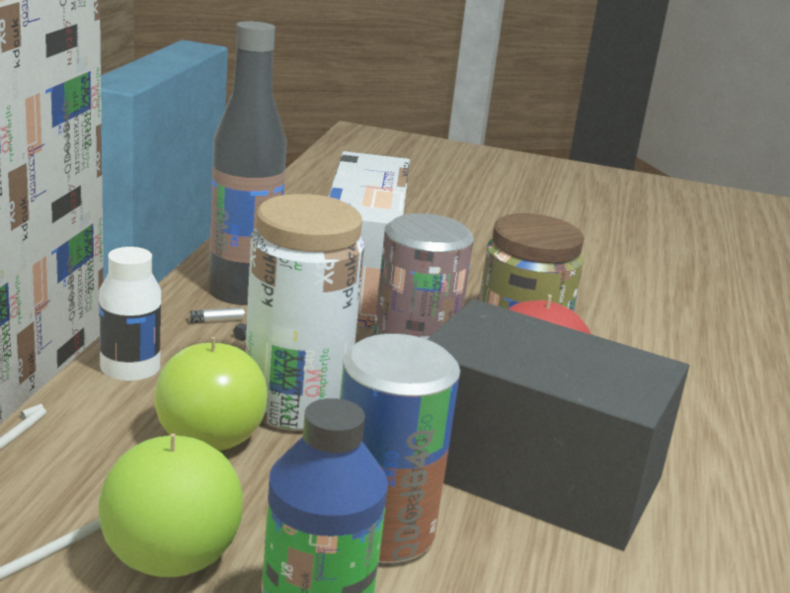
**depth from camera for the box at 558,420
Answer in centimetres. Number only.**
65.0

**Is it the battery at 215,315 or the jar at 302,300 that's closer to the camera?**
jar

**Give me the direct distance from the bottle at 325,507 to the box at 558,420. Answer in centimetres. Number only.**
18.8

